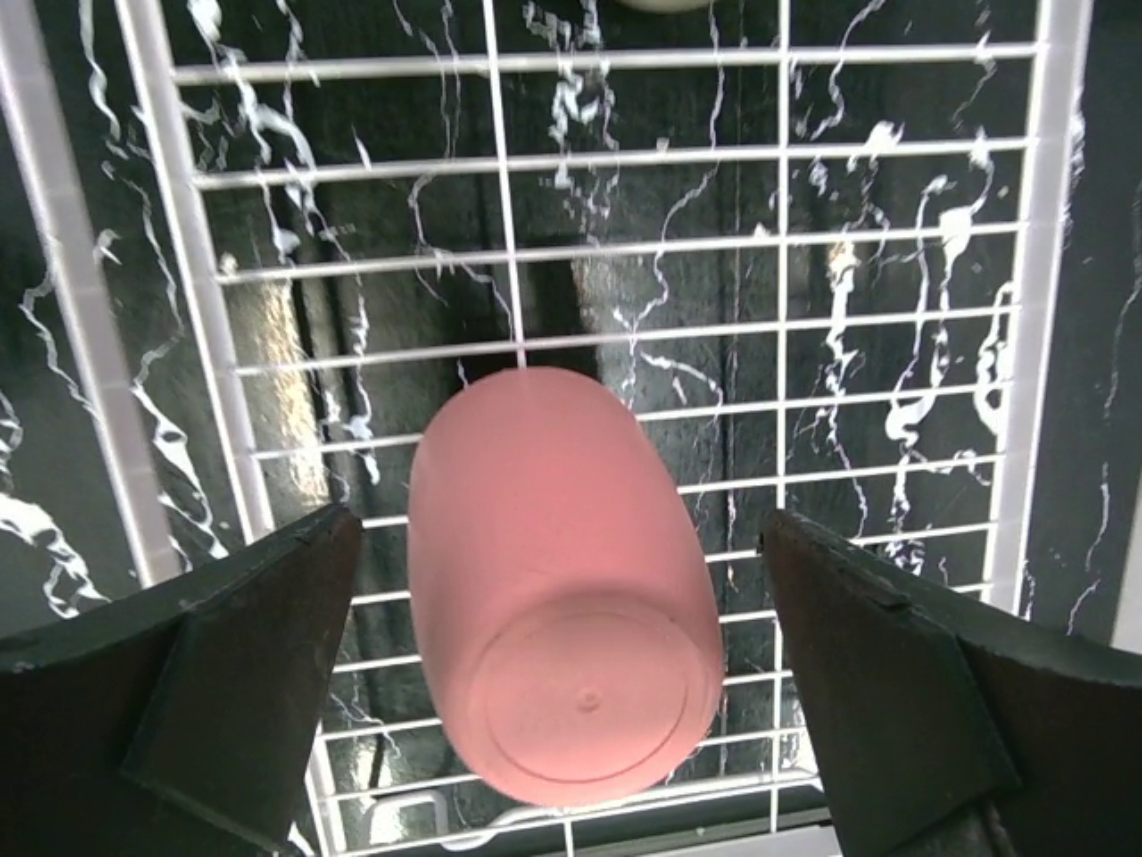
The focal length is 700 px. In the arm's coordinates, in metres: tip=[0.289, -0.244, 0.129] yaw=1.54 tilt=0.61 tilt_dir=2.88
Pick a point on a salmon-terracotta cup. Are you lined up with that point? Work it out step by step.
Salmon-terracotta cup: at (568, 638)
Going straight down, the gripper lands at: (564, 525)
Error right in the picture ≈ -0.004 m
Error up in the picture ≈ -0.007 m
Picture right, in the arm's axes = (cos(yaw), sin(yaw)) = (cos(1.54), sin(1.54)) = (0.031, 1.000)
Picture up, in the arm's axes = (-sin(yaw), cos(yaw)) = (-1.000, 0.031)
Move = error right * picture right + error up * picture up = -0.004 * (0.031, 1.000) + (-0.007) * (-1.000, 0.031) = (0.007, -0.004) m
New position = tip + move = (0.289, -0.244) + (0.007, -0.004) = (0.296, -0.248) m
Distance to move = sqrt(0.007^2 + (-0.004)^2) = 0.008 m
Lined up (within 0.02 m)? 0.008 < 0.02, so yes
